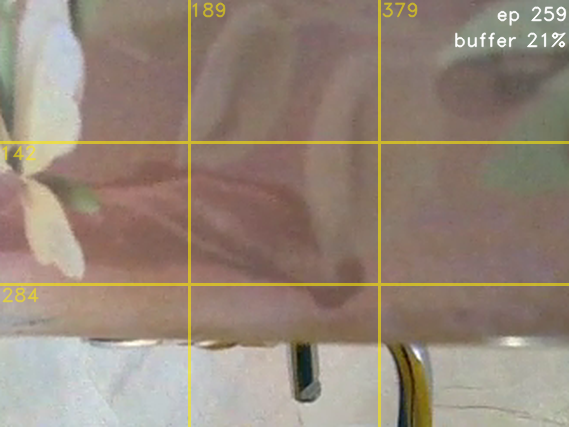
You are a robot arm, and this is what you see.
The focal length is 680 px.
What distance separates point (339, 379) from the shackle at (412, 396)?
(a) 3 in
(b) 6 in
a

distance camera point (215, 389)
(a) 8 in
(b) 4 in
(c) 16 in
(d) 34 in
a

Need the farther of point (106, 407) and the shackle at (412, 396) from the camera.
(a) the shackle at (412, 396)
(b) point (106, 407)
b

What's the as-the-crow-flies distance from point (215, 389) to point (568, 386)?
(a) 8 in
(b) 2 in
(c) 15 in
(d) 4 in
d

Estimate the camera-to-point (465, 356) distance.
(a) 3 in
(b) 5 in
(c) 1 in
b

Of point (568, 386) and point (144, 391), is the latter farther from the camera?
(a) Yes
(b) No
a

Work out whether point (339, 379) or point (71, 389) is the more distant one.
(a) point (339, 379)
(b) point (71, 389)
b

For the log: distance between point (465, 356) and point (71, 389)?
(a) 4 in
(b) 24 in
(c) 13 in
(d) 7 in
d

